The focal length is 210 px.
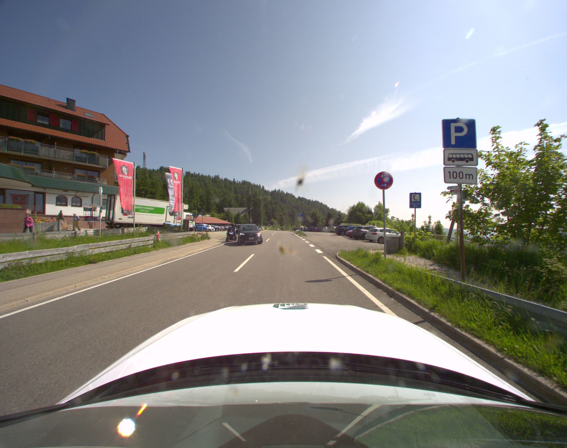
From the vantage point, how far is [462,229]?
798 centimetres

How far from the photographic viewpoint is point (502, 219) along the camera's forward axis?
22.6ft

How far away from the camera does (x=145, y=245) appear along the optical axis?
1179 centimetres

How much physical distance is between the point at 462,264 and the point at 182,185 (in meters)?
18.9

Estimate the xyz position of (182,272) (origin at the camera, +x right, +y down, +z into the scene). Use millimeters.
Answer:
(-3467, 1639, 7037)

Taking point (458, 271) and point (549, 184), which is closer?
point (549, 184)

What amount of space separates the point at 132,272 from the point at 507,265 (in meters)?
11.4

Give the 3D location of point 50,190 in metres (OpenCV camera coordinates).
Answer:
(-26.80, -3.64, 24.03)

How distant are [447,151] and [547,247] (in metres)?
4.92

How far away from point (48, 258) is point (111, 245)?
2.72 metres

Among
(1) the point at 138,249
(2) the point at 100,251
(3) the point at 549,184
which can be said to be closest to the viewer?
(3) the point at 549,184

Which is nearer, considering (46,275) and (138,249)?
(46,275)

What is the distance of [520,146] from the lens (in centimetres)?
632

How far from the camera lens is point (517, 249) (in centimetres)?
567

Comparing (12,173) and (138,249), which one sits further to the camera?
(12,173)

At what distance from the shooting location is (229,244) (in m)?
17.2

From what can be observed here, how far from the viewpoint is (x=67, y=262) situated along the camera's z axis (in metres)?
7.39

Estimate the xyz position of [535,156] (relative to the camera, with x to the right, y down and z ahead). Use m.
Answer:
(7.36, -1.94, 6.30)

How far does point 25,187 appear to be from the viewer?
22.3 metres

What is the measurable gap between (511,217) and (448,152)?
3931 mm

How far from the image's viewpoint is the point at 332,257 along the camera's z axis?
9.52m

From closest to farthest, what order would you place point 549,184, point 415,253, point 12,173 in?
point 549,184 < point 415,253 < point 12,173

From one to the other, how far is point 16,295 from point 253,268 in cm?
550
